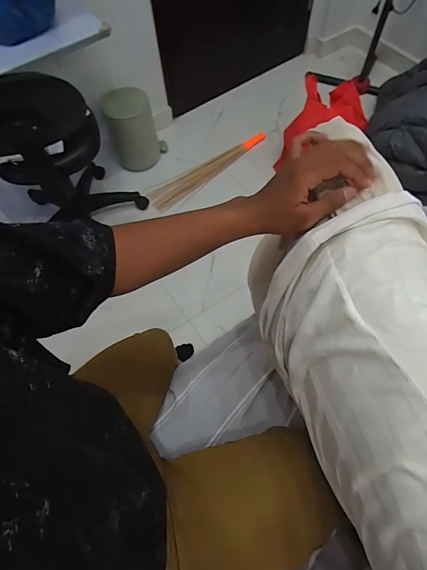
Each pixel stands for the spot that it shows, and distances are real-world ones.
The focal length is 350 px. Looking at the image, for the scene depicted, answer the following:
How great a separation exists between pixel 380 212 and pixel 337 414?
8.20 inches

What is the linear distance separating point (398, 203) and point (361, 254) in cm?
7.2

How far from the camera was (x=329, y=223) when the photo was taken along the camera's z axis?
1.249 ft

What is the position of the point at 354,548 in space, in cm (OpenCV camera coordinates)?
(21.3, 39.6, 51.6)

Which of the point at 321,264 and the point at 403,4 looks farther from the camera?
the point at 403,4

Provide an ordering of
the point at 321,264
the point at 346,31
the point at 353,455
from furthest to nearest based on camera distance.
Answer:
the point at 346,31, the point at 321,264, the point at 353,455

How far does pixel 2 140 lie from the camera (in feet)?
3.221

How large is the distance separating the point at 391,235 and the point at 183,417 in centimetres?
47.6

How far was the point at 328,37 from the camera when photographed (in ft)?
6.884

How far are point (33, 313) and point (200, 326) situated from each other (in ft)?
3.532

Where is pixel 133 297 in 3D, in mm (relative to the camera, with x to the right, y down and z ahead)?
(-320, 50, 1394)

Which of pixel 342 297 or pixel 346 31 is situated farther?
pixel 346 31

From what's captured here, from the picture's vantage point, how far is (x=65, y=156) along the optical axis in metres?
1.288

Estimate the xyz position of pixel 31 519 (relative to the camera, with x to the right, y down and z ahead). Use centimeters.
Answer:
(-10.5, 13.5, 19.5)

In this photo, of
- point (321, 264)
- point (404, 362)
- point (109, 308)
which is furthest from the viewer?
point (109, 308)

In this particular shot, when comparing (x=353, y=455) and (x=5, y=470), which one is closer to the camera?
(x=5, y=470)

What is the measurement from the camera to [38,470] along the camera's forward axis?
21.3cm

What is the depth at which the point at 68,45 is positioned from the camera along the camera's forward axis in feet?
3.889

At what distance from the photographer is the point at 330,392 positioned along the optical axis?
0.354 metres

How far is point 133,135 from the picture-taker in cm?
167.5

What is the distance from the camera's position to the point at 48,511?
0.212 m

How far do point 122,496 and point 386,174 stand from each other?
0.420 m

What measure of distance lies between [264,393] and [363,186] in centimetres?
41.9
